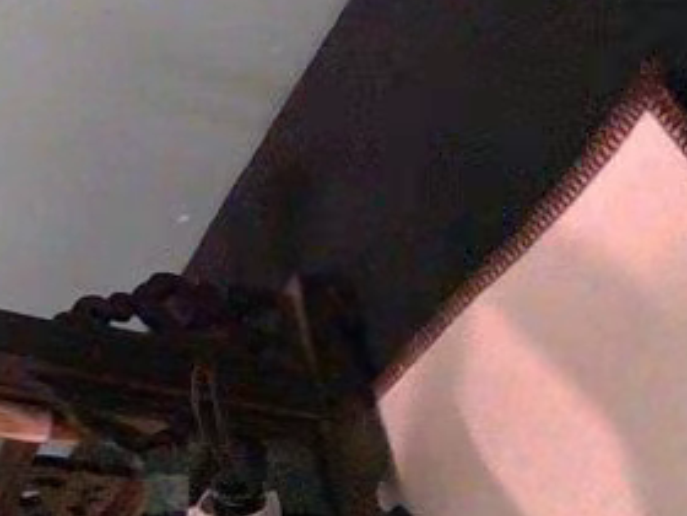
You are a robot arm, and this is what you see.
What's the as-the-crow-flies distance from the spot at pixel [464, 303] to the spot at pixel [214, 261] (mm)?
200 mm.
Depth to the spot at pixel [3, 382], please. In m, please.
0.249 m.
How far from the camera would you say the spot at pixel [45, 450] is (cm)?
29.8 cm.
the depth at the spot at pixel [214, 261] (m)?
0.452 m.
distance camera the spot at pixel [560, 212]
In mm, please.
247 mm.
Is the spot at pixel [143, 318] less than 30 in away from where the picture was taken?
Yes.
